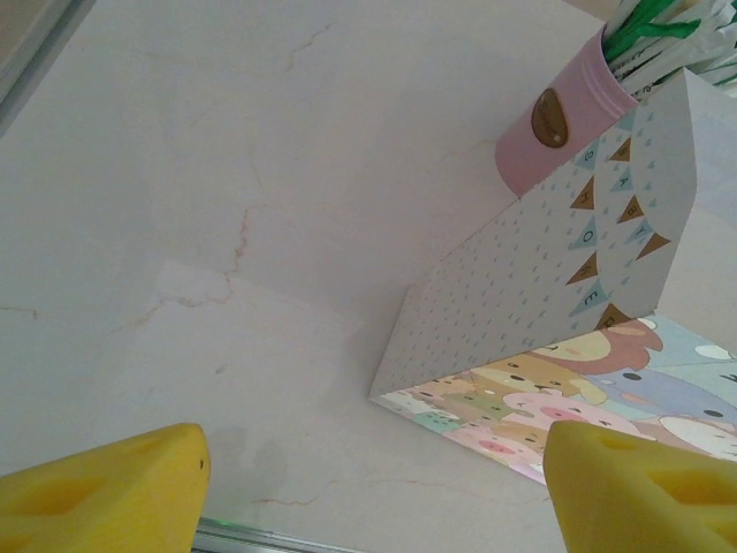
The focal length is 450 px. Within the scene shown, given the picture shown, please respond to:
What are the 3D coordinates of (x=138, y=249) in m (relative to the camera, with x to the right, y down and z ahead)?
(-0.180, -0.021, 0.353)

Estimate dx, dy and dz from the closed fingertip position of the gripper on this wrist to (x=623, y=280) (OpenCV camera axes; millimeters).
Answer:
(82, -33, 55)

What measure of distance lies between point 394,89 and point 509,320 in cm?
35.4

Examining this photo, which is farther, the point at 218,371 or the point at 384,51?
the point at 384,51

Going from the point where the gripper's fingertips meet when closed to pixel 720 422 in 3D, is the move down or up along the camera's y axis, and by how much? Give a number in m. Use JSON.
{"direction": "down", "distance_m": 0.020}

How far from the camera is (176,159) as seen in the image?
0.386 m

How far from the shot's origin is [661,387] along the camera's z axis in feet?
0.530

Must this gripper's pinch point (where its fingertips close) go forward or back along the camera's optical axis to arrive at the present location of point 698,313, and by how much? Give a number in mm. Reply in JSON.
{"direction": "forward", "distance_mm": 36}

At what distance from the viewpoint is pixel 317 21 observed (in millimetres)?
482

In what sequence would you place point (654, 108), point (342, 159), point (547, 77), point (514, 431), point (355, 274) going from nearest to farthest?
1. point (654, 108)
2. point (514, 431)
3. point (355, 274)
4. point (342, 159)
5. point (547, 77)

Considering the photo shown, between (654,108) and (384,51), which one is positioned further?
(384,51)

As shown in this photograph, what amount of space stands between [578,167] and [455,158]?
10.69 inches

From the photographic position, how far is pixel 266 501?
322mm

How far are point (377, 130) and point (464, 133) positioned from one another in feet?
0.333

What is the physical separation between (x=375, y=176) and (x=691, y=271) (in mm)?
331

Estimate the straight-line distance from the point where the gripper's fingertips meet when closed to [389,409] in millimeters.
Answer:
285

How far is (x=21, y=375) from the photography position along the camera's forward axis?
11.98 inches

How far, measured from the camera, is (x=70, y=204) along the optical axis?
1.145 ft

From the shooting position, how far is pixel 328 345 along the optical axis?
37.2 centimetres

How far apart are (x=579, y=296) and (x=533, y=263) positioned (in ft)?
0.171

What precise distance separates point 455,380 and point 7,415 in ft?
0.956

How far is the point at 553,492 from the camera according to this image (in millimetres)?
91

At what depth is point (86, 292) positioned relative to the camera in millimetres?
332

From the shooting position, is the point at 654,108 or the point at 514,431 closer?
the point at 654,108

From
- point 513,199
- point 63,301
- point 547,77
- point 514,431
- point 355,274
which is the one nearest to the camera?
point 514,431

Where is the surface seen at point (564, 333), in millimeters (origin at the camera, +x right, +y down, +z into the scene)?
(69, 20, 160)

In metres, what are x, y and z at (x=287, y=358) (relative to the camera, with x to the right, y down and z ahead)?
(-0.065, 0.066, 0.359)
